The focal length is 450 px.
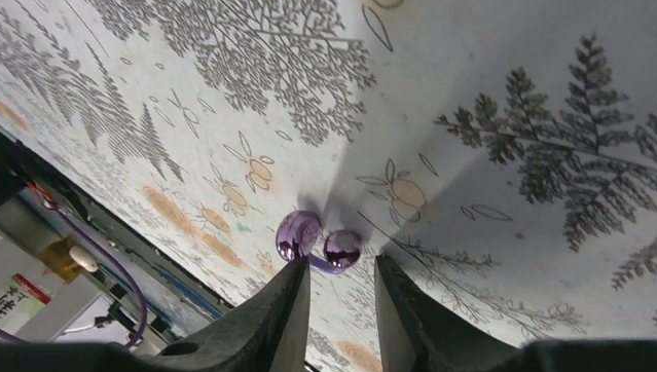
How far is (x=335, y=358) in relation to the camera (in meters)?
0.282

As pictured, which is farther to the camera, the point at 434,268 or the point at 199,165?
the point at 199,165

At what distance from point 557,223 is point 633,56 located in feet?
0.130

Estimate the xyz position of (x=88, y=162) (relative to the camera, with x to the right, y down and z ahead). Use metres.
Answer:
(-0.162, -0.015, 0.306)

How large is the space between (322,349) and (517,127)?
0.797 ft

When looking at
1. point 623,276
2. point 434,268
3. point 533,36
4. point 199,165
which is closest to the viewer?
point 533,36

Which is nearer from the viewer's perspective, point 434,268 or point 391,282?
point 391,282

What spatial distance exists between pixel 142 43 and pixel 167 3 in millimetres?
28

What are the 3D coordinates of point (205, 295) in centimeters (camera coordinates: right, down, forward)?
(-11.2, 10.0, 40.3)

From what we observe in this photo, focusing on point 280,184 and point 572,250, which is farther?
point 280,184

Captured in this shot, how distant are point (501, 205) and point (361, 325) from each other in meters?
0.129

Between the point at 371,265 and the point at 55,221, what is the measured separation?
31.73 inches

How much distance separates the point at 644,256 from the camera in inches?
3.26

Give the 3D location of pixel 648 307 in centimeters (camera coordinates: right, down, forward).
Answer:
(6.9, 2.6, 9.1)

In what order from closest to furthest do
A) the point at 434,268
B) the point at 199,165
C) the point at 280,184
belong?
the point at 434,268
the point at 280,184
the point at 199,165

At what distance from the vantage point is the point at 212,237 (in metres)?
0.253

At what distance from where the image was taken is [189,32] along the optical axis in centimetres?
12.4

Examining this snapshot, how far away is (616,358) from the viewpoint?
3.1 centimetres

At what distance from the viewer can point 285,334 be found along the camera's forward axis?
0.087 meters

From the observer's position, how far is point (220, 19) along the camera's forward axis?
0.367ft

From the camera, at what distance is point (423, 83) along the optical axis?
0.287 feet

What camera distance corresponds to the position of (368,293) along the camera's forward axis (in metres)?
0.175

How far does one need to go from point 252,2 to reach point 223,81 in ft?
0.114
